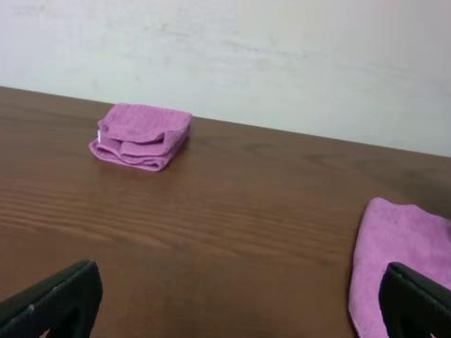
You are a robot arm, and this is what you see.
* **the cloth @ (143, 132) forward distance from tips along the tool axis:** 348 millimetres.
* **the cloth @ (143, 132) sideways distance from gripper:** Left 137 millimetres.
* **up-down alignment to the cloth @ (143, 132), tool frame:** Down 74 millimetres.
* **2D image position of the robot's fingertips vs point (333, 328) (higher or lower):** Higher.
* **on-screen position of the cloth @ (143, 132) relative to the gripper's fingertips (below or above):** Above.
